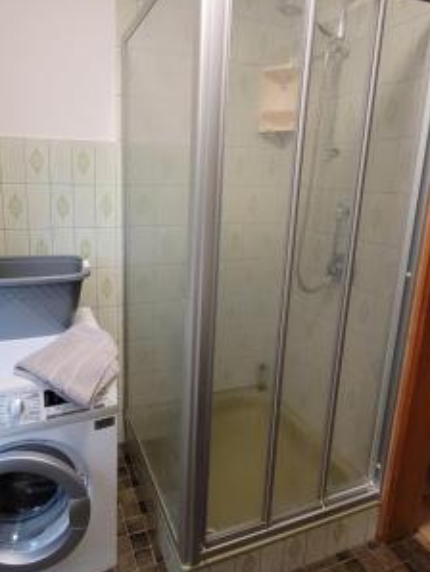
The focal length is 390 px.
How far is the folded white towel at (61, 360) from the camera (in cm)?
116.5
